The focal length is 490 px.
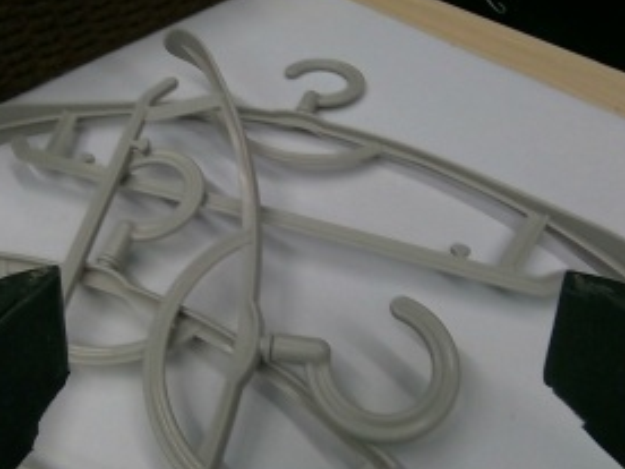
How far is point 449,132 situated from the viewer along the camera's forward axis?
1.156 ft

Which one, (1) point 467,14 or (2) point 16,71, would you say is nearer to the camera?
(2) point 16,71

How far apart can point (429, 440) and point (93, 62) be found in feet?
1.208

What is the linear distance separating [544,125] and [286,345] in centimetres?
25.7

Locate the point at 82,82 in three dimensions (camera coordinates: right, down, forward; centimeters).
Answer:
(-18.1, -12.0, 37.1)

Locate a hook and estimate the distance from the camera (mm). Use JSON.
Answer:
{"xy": [447, 370], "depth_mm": 216}

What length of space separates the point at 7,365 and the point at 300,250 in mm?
219

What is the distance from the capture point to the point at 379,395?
23.1cm

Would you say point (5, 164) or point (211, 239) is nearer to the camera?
point (211, 239)

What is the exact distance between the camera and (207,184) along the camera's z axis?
31.0 centimetres

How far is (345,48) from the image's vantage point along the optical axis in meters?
0.416

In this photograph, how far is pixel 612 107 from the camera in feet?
1.344

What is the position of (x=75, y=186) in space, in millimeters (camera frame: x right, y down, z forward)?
(-152, -31, 302)

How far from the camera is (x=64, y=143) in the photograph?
1.027 feet

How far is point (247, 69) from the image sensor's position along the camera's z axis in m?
0.393

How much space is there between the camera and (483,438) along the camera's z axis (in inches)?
8.76

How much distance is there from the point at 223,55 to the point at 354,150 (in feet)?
0.530

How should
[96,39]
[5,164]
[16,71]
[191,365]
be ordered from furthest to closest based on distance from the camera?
[96,39] → [16,71] → [5,164] → [191,365]
